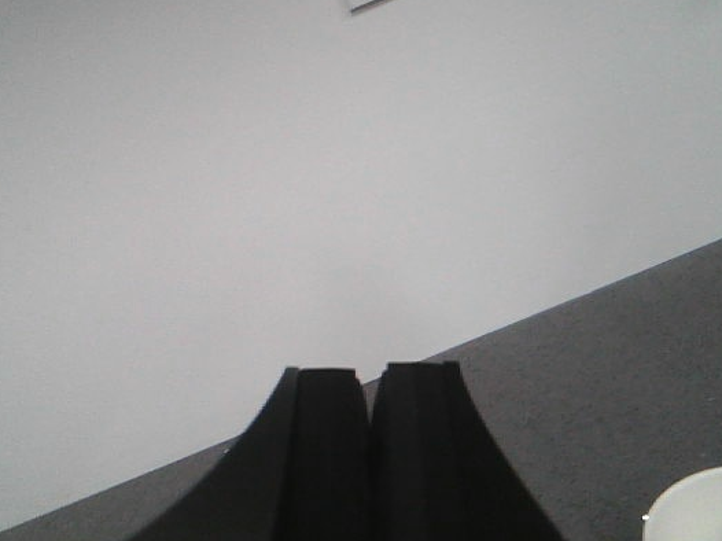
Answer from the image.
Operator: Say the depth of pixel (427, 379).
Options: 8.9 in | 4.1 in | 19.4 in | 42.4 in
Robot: 4.1 in
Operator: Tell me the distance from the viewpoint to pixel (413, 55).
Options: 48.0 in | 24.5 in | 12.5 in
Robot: 24.5 in
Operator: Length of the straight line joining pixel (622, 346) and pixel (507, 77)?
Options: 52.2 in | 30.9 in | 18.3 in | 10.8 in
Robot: 10.8 in
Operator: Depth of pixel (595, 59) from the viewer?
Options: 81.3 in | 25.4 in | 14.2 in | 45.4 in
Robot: 25.4 in
